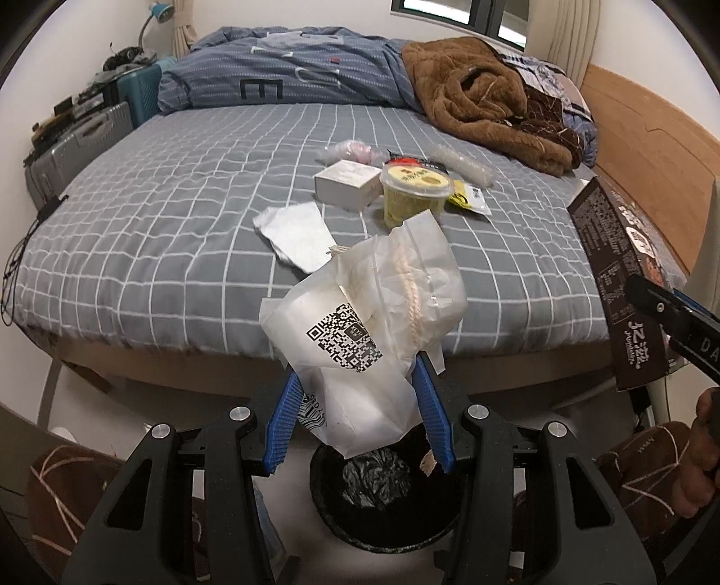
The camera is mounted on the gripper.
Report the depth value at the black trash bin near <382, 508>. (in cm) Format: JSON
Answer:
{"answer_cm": 49.8}
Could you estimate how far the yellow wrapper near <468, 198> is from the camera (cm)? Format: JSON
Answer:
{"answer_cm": 39.3}
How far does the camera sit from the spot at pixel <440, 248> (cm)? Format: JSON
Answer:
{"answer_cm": 12.2}
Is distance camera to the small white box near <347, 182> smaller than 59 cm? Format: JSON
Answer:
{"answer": true}
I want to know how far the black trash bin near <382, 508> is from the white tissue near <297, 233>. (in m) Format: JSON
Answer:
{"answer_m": 0.608}
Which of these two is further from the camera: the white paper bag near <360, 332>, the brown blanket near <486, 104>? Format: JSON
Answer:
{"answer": "brown blanket"}
